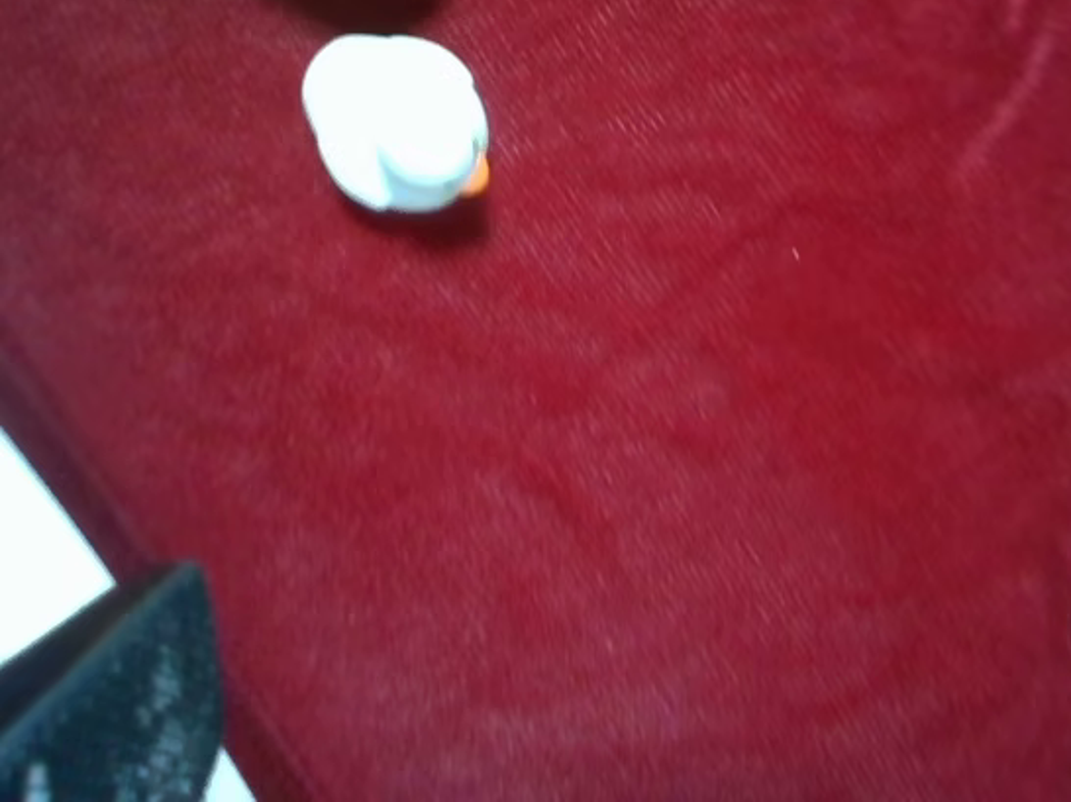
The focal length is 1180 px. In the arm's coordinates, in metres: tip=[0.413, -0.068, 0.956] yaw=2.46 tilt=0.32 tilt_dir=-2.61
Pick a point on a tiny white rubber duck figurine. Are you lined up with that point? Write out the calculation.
Tiny white rubber duck figurine: pixel (395, 110)
Spot straight below the gripper: (547, 370)
Error right in the image ≈ -0.040 m
Error up in the image ≈ 0.073 m
Image right, in the arm's axes = (cos(yaw), sin(yaw)) = (cos(2.46), sin(2.46)) = (-0.777, 0.630)
Image up, in the arm's axes = (-sin(yaw), cos(yaw)) = (-0.630, -0.777)
Move = error right × image right + error up × image up = -0.040 × (-0.777, 0.630) + 0.073 × (-0.630, -0.777) = (-0.015, -0.082) m
Target = tip + move = (0.413, -0.068) + (-0.015, -0.082) = (0.398, -0.150) m
Distance to move = √((-0.015)² + (-0.082)²) = 0.083 m
Lined up (within 0.02 m)? 0.083 ≥ 0.02, so no
